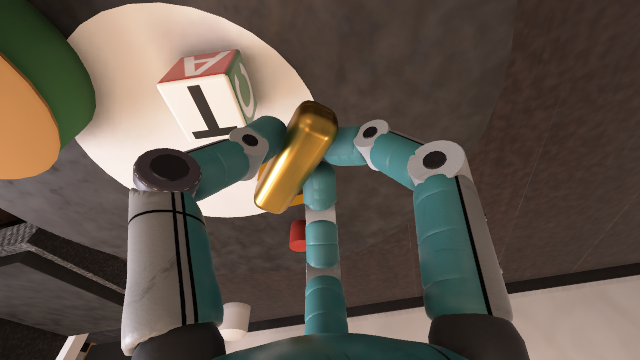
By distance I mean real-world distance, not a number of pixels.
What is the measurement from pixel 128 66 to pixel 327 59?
0.289 meters

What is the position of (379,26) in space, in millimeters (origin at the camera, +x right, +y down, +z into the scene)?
(81, -209, 357)

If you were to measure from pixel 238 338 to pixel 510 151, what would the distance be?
2469 millimetres

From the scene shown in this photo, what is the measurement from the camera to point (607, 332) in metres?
1.957

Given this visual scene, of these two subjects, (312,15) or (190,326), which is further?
(312,15)

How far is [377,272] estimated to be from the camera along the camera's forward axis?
6.864ft

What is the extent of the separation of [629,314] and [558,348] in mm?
605

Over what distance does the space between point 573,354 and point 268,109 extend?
2.833 metres

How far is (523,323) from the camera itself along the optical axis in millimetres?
2135

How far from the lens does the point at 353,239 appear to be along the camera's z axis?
2.392 feet

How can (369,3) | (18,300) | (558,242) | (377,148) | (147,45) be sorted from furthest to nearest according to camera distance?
(558,242) > (18,300) > (147,45) > (369,3) > (377,148)

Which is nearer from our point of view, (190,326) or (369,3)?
(190,326)

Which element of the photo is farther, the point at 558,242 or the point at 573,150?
the point at 558,242

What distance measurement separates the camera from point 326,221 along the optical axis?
11.8 cm

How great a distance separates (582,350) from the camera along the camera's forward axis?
6.336 ft

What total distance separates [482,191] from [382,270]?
0.987m

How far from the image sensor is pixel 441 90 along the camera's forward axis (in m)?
0.427

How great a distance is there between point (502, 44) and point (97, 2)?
545 mm

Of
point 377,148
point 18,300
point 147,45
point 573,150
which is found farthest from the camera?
point 573,150

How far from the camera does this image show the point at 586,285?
218.2 cm

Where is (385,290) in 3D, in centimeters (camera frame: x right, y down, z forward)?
(58.8, 99.1, 234.9)

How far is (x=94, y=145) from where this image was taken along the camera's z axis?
473mm

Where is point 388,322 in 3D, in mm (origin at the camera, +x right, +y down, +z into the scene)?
(634, 1319, 2424)
